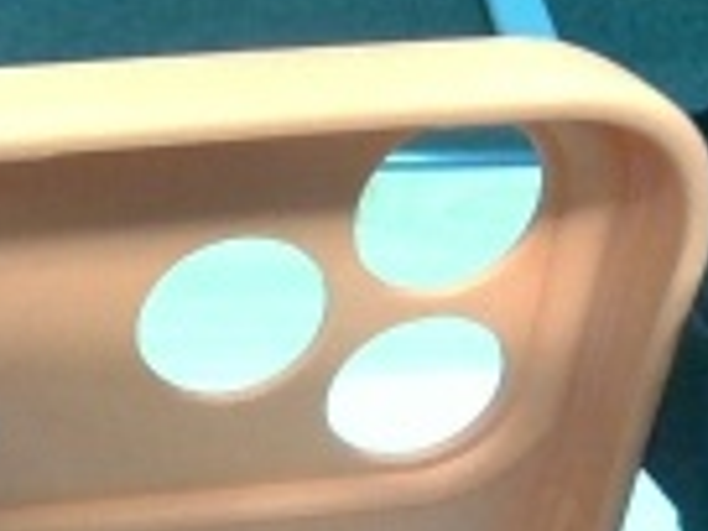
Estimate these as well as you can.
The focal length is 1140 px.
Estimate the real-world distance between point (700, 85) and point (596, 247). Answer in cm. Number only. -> 146
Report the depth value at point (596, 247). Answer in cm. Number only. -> 9
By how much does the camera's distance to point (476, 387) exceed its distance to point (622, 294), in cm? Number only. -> 21
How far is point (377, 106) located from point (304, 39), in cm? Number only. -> 142
